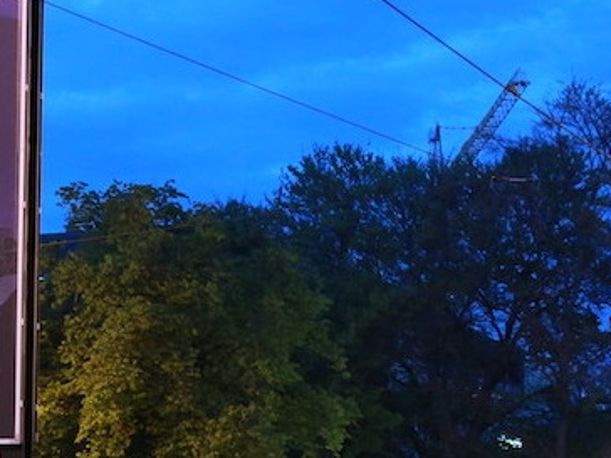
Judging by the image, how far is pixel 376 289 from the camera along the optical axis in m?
70.7

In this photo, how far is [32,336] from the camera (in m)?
29.1

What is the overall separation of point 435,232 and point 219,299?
16.9 meters

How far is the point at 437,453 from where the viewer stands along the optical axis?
73806mm

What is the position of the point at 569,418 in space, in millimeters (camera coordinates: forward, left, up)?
(71359, -6767, -4880)

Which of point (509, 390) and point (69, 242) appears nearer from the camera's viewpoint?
point (69, 242)

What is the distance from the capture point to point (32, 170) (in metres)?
29.5

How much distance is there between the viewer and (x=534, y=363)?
239ft

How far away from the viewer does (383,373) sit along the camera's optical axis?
243 ft

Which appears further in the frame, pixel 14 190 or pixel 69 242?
pixel 69 242

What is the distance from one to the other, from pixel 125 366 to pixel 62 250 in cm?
750

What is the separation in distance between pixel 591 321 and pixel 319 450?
9.45 metres

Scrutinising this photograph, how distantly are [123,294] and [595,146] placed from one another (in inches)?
650

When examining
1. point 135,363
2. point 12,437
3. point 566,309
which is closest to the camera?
point 12,437

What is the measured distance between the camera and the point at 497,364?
73761 mm

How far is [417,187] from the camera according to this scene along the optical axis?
76040mm

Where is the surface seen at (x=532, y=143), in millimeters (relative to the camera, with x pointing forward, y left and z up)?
(75335, -6160, 2333)

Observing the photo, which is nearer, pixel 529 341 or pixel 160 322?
pixel 160 322

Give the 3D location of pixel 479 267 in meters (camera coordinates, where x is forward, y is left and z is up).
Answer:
(73.06, -4.57, -1.02)

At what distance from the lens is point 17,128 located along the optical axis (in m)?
29.4

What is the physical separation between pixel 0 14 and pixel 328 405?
32.2 meters

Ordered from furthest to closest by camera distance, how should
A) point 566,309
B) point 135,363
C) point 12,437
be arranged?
point 566,309 → point 135,363 → point 12,437

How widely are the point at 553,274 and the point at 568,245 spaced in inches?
36.5
